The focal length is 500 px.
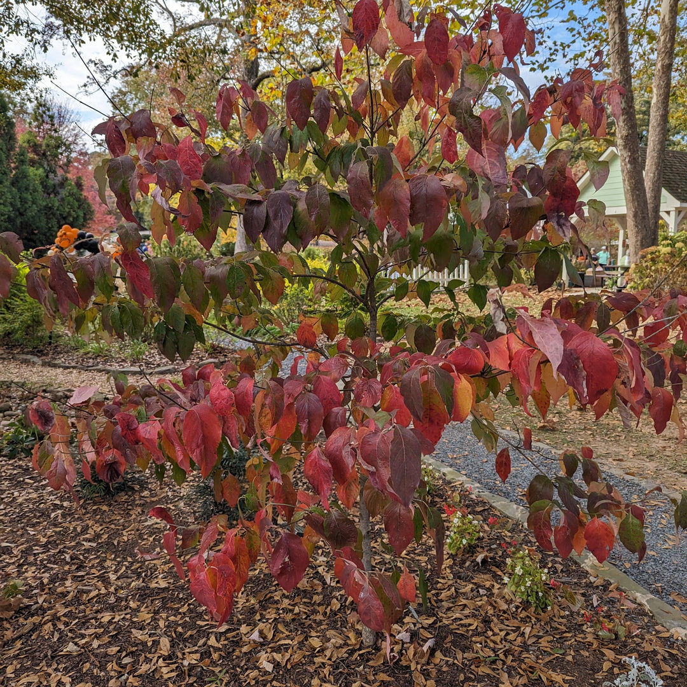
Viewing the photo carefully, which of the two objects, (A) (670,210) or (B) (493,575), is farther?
(A) (670,210)

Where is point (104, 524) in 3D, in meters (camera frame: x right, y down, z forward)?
(-1.39, 1.05, 2.88)

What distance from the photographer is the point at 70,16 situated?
5.68m

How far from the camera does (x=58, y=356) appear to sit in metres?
7.11

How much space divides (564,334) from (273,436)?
672 millimetres

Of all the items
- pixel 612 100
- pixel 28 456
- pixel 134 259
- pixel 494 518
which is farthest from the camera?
pixel 28 456

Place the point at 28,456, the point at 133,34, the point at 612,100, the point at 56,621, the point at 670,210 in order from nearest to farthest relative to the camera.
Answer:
1. the point at 612,100
2. the point at 56,621
3. the point at 28,456
4. the point at 133,34
5. the point at 670,210

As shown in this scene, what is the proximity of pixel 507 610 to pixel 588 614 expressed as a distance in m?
0.32

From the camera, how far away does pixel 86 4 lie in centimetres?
675

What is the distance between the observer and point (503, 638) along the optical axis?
1.91 metres

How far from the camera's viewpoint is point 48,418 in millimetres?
1599

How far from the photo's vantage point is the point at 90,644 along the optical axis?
1.97 metres

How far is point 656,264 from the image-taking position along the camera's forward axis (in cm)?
777

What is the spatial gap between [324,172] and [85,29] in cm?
759

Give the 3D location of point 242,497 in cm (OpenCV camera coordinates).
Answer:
(-60, 91, 293)

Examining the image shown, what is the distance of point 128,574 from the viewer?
2426 mm

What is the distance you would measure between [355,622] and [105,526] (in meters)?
1.67

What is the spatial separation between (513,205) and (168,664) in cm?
198

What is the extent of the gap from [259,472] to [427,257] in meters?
0.90

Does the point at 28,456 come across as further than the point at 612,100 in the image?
Yes

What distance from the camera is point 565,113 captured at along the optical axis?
1.50m

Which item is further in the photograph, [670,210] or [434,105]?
[670,210]

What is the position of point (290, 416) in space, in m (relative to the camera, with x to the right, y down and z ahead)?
(-0.12, 0.17, 1.15)
